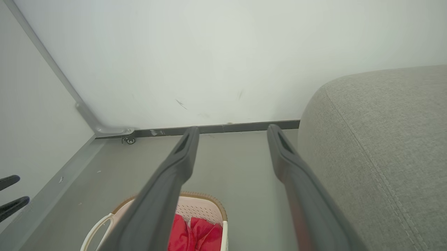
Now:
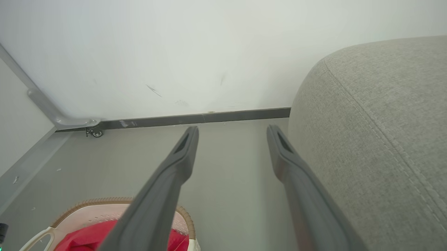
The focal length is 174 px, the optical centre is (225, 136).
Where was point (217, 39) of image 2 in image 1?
[237, 64]
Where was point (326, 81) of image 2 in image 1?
[325, 104]
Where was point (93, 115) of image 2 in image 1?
[128, 125]
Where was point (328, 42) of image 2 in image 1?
[331, 66]
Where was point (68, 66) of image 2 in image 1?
[112, 85]
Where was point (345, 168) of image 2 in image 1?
[336, 165]
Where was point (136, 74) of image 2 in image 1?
[168, 91]
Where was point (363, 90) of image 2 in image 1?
[349, 113]
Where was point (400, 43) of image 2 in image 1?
[380, 76]
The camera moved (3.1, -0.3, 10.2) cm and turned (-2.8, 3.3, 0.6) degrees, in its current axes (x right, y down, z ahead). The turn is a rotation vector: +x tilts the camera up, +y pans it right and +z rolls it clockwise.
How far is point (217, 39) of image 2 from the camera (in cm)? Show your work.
In image 1: (237, 64)
Lens distortion: small
Corrected for the turn = (237, 64) rotated by (2.8, -3.3, -0.6) degrees = (226, 54)
Shift in y = 54 - 39 = 15 px
Pixels from centre = 54 - 136 = -82 px
Depth = (focal length * move down - pixels from centre * move ahead) / shift = (174 * (-0.3) - (-82) * 10.2) / 15 = (-52.2 - (-836.4)) / 15 = 784.2 / 15 = 52.3 cm
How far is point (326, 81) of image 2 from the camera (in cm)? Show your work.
In image 1: (325, 104)
Lens distortion: small
Corrected for the turn = (325, 104) rotated by (2.8, -3.3, -0.6) degrees = (313, 95)
Shift in y = 95 - 81 = 14 px
Pixels from centre = 95 - 136 = -41 px
Depth = (focal length * move down - pixels from centre * move ahead) / shift = (174 * (-0.3) - (-41) * 10.2) / 14 = (-52.2 - (-418.2)) / 14 = 366 / 14 = 26.1 cm
